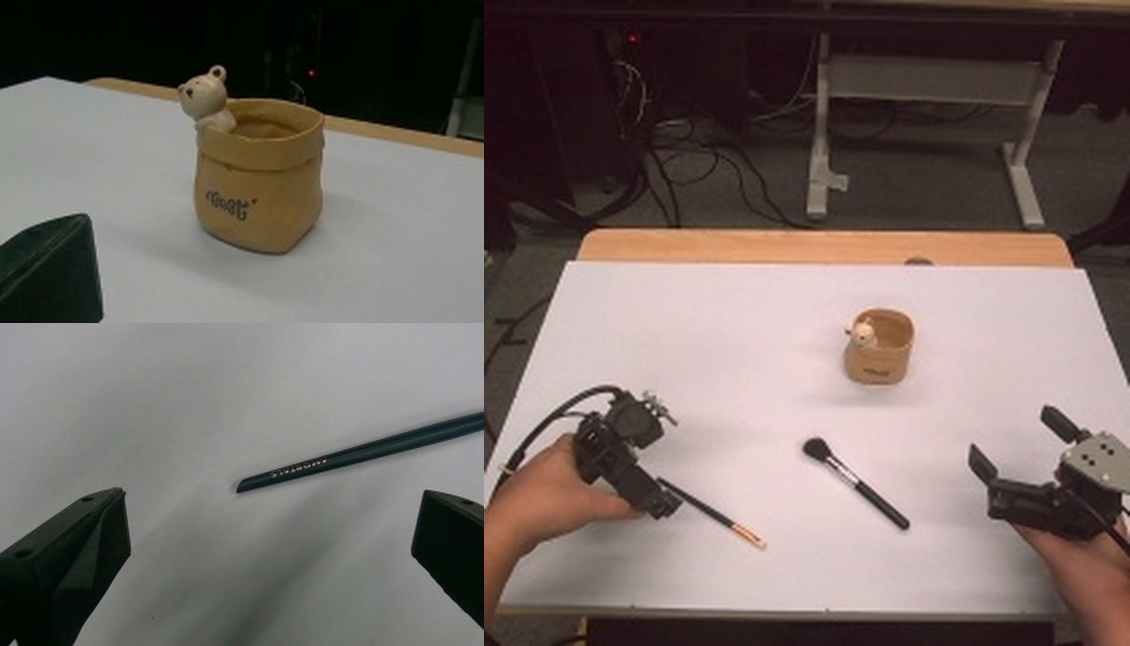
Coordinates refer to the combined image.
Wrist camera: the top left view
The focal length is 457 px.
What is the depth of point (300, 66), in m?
2.034
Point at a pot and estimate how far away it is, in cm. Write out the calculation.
Position in the image: (260, 177)
Endpoints: (197, 173), (319, 178)
Apparent size = √((319 - 197)² + (178 - 173)²) = 122 px
Actual size ≈ 7.4 cm
Depth = focal length · actual size / apparent size = 457 · 7.4 / 122 = 27.7 cm
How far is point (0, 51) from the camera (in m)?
1.259
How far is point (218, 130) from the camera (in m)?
0.256
